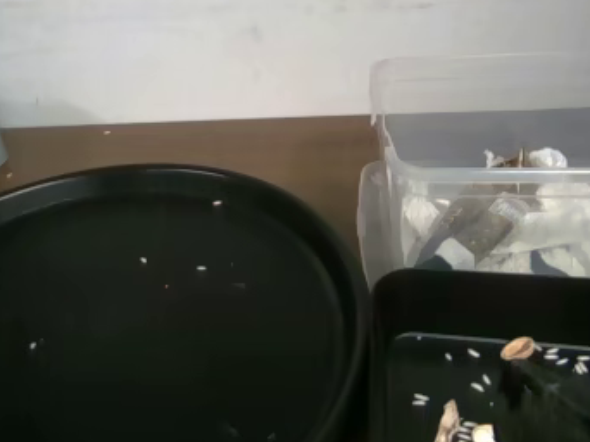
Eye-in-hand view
Operator check: the black tray seen at (445, 311) left or right of TCP?
Right.
how much further forward from the fingertips to the black tray seen at (445, 311)
Measure in inches.
About 7.3 inches.
